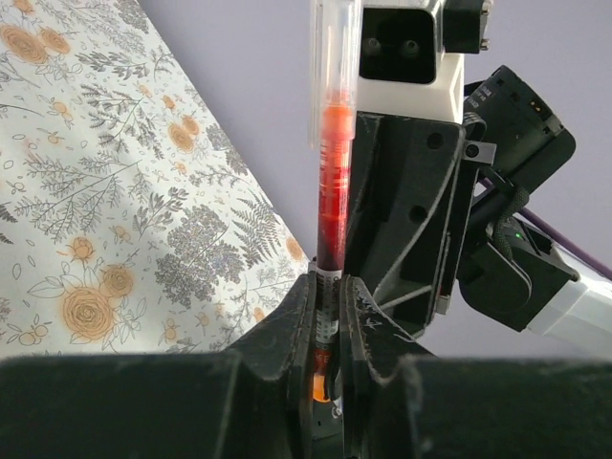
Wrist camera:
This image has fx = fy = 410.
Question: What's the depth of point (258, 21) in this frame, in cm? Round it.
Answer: 60

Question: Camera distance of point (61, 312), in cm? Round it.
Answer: 32

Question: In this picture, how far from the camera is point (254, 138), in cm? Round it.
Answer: 66

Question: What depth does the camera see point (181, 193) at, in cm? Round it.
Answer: 49

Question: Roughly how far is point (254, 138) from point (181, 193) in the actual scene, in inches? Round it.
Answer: 8

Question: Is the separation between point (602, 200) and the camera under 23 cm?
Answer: No.

